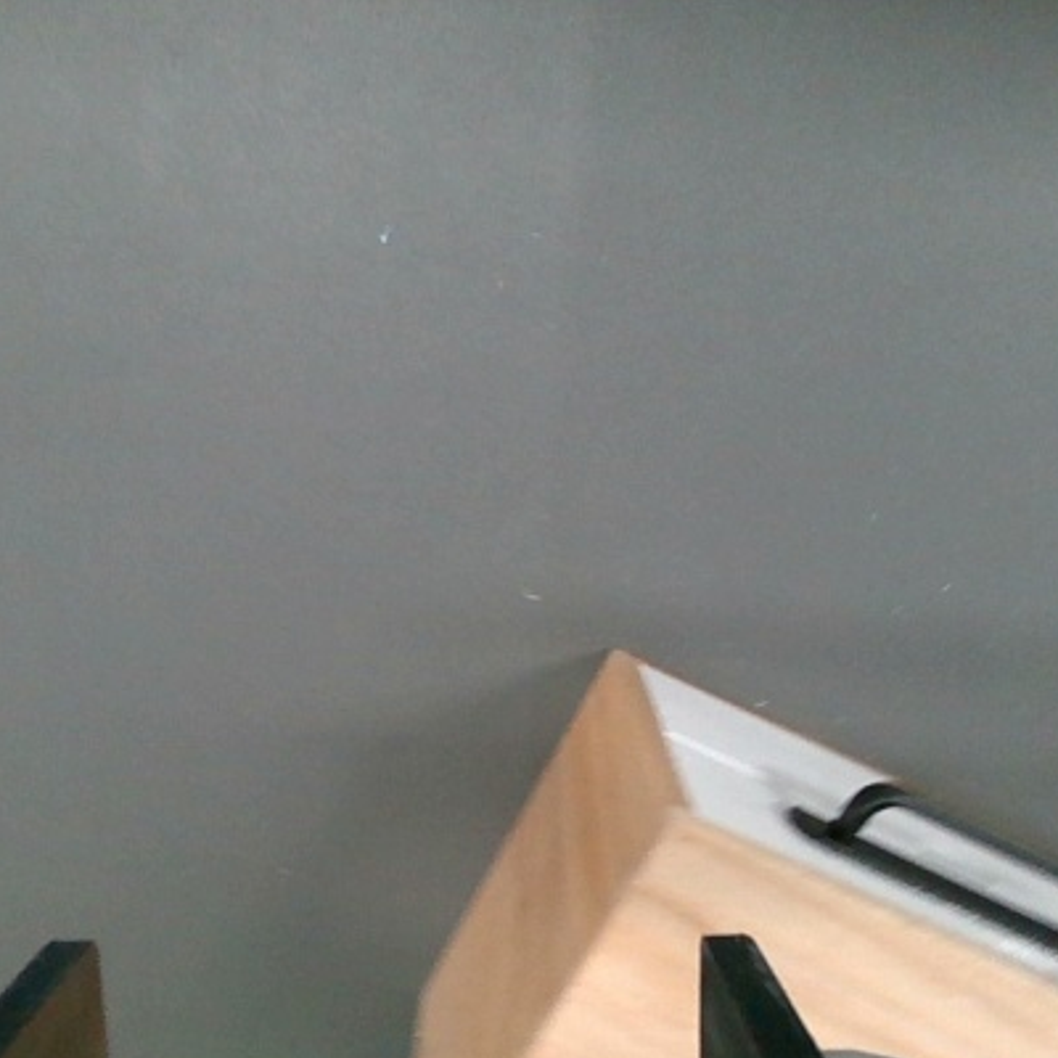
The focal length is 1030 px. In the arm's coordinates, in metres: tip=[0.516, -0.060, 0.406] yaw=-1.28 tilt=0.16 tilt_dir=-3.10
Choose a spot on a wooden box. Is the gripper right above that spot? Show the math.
Wooden box: at (593, 1006)
Where the gripper would land: (479, 547)
Offset right in the image ≈ 0.048 m
Offset up in the image ≈ -0.147 m
Image right, in the arm's axes = (cos(yaw), sin(yaw)) = (cos(-1.28), sin(-1.28)) = (0.287, -0.958)
Image up, in the arm's axes = (-sin(yaw), cos(yaw)) = (0.958, 0.287)
Move = offset right × image right + offset up × image up = 0.048 × (0.287, -0.958) + (-0.147) × (0.958, 0.287) = (-0.127, -0.088) m
New position = tip + move = (0.516, -0.060) + (-0.127, -0.088) = (0.389, -0.148) m
Length of the move = √((-0.127)² + (-0.088)²) = 0.155 m
Lined up (within 0.02 m)? 0.155 ≥ 0.02, so no
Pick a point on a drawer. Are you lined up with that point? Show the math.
Drawer: at (990, 884)
Where the gripper would land: (479, 547)
Offset right in the image ≈ 0.224 m
Offset up in the image ≈ -0.126 m
Image right, in the arm's axes = (cos(yaw), sin(yaw)) = (cos(-1.28), sin(-1.28)) = (0.287, -0.958)
Image up, in the arm's axes = (-sin(yaw), cos(yaw)) = (0.958, 0.287)
Move = offset right × image right + offset up × image up = 0.224 × (0.287, -0.958) + (-0.126) × (0.958, 0.287) = (-0.056, -0.251) m
New position = tip + move = (0.516, -0.060) + (-0.056, -0.251) = (0.460, -0.311) m
Length of the move = √((-0.056)² + (-0.251)²) = 0.257 m
Lined up (within 0.02 m)? 0.257 ≥ 0.02, so no
